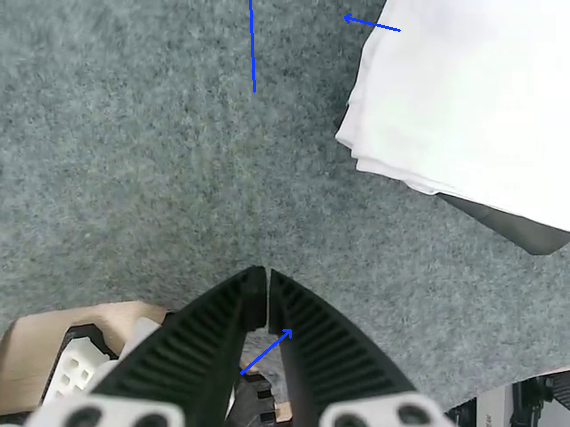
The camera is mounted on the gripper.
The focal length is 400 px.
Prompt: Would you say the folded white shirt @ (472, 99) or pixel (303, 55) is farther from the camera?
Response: pixel (303, 55)

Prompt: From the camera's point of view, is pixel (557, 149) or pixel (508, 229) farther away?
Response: pixel (508, 229)

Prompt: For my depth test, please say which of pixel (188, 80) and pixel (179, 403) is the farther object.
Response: pixel (188, 80)

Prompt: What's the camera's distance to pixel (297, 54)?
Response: approx. 21.5 centimetres

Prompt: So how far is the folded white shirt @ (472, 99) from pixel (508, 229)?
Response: approx. 9.1 centimetres

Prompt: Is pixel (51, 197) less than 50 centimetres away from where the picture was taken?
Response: yes

